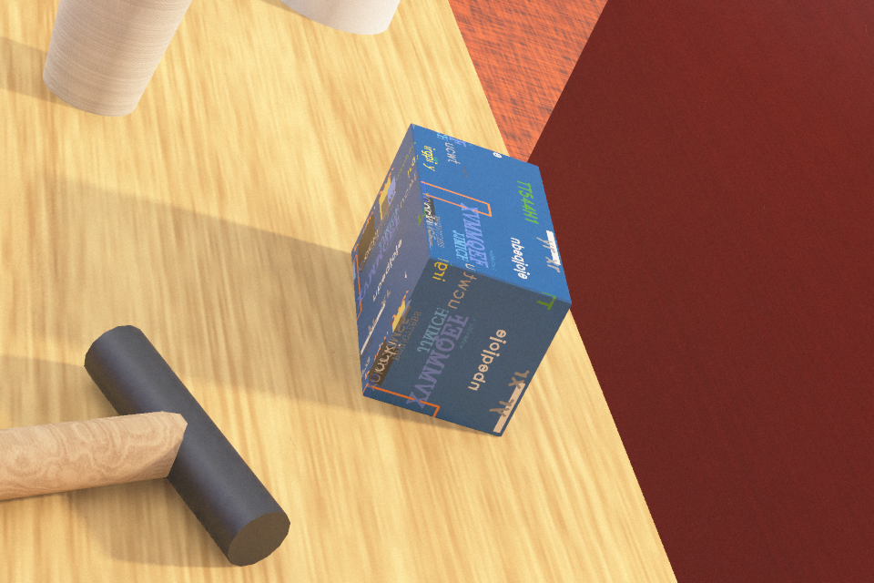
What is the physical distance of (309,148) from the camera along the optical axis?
1.061m

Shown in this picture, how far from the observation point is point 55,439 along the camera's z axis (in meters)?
0.736

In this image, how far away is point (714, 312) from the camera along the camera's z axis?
163.5cm

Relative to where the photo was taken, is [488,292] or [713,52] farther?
[713,52]

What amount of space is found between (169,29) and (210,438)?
282 mm

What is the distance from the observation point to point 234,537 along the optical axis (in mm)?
746

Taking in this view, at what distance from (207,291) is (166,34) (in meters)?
0.147

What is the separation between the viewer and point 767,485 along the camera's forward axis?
1.502 metres

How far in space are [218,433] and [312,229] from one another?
23.0cm

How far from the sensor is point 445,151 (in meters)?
0.942

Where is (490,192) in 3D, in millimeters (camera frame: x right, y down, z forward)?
(24, -44, 926)

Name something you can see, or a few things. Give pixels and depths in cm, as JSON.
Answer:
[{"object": "hammer", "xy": [147, 450], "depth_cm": 76.0}]

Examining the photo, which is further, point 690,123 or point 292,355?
point 690,123

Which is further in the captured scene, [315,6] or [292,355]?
[315,6]

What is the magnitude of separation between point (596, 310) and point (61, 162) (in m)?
0.941

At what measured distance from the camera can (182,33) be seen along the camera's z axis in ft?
3.651

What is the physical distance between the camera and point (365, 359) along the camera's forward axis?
2.959ft

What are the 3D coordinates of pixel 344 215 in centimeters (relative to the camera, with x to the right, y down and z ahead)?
(-4.5, -3.7, 101.7)
